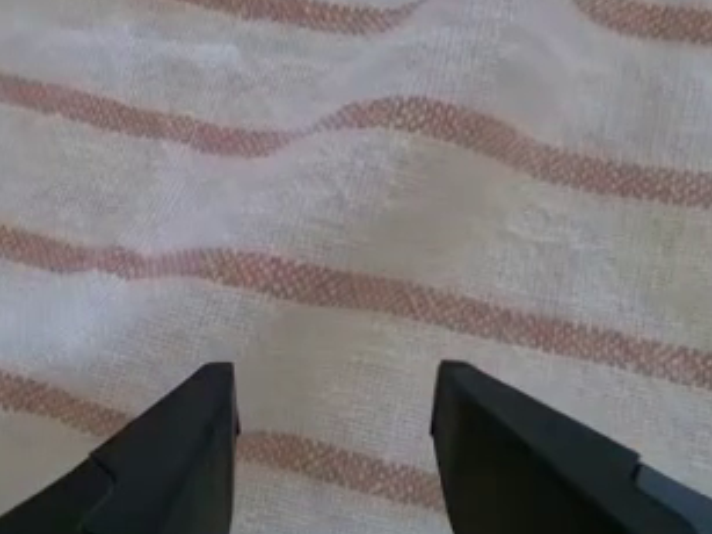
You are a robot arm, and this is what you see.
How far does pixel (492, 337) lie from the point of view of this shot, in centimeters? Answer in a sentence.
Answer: Pixel (492, 337) is at a depth of 15 cm.
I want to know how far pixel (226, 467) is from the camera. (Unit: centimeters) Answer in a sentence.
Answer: The camera is separated from pixel (226, 467) by 9 cm.
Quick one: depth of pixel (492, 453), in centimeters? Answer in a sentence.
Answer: The camera is separated from pixel (492, 453) by 8 cm.
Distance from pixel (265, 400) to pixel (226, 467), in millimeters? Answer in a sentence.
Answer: In the real scene, pixel (226, 467) and pixel (265, 400) are separated by 53 mm, point to point.
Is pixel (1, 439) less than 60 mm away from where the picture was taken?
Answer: No.
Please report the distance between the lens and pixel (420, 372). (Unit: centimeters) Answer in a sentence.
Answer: Pixel (420, 372) sits 15 cm from the camera.
